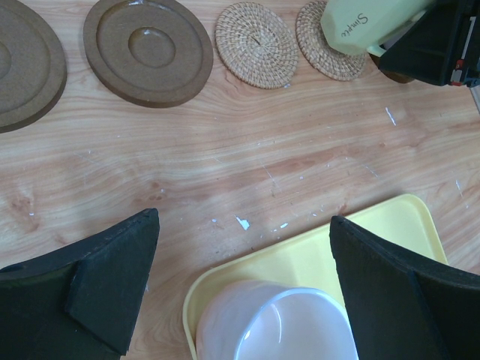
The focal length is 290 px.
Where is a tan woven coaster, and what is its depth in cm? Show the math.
Position in the image: (256, 43)
Edge pixels: (217, 25), (296, 65)
Span in the image = sqrt((296 - 217)^2 + (65 - 25)^2) = 89 px
Real span: about 9.5 cm
Depth = focal length * real span / span in the image = 290 * 9.5 / 89 = 31.0 cm
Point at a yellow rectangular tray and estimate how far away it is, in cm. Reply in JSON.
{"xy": [301, 260], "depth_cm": 27.9}
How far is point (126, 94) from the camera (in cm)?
24.0
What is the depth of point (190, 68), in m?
0.267
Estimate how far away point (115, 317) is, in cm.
10.2
